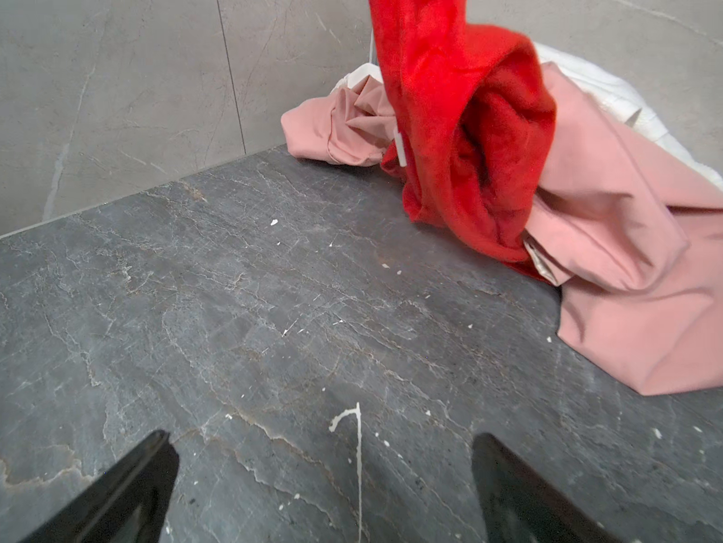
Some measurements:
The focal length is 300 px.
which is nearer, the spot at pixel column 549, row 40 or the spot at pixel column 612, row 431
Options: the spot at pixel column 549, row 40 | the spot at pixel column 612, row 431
the spot at pixel column 612, row 431
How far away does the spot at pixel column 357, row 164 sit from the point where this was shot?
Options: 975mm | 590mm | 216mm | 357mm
357mm
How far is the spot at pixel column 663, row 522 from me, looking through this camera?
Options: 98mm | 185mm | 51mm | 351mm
185mm
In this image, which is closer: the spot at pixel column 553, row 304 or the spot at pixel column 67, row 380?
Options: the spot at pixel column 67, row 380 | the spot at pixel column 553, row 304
the spot at pixel column 67, row 380
